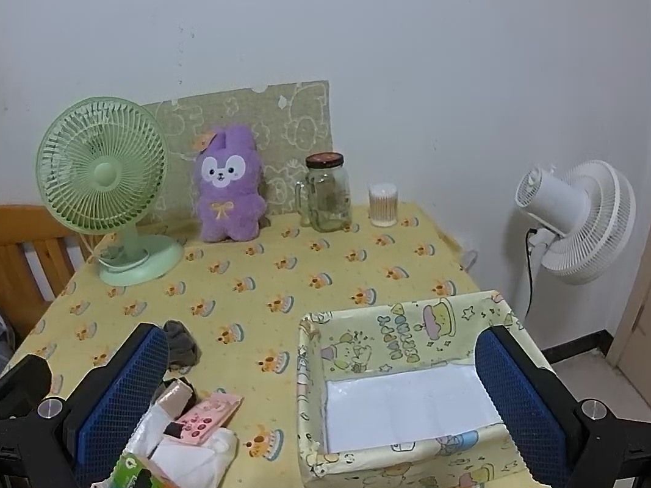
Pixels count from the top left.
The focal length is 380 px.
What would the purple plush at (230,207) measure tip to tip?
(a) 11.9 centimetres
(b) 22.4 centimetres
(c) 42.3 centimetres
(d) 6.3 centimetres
(b)

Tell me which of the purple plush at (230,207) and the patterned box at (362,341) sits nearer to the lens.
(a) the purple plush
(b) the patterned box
(b)

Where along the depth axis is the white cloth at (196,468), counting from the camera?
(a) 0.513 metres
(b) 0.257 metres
(b)

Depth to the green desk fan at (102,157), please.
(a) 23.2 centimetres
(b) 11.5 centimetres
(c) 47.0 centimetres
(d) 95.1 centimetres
(c)

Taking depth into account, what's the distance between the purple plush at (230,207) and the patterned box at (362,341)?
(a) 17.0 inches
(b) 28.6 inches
(a)

